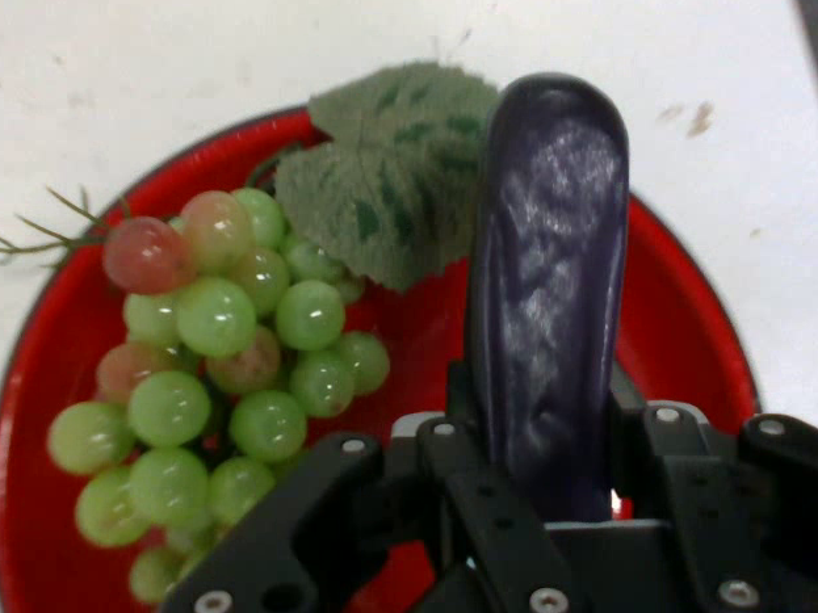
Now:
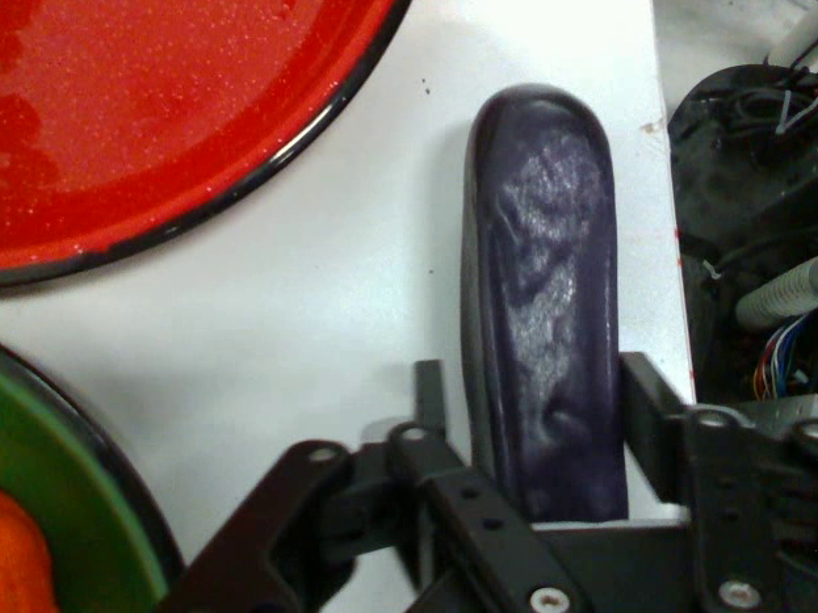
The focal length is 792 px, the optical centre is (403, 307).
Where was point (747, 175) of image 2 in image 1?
out of view
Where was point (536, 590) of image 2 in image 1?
on the gripper
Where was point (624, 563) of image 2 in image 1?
on the gripper
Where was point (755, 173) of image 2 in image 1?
out of view
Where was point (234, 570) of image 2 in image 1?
on the gripper
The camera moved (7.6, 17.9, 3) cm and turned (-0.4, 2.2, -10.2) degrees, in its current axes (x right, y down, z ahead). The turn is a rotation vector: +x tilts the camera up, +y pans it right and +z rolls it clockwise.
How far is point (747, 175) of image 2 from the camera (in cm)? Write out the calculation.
Match in image 1: out of view, so can't triangulate
Depth ≈ 67.8 cm
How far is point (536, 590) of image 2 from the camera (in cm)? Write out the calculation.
Match in image 1: it moves with the camera, so can't triangulate
Depth ≈ 9.5 cm
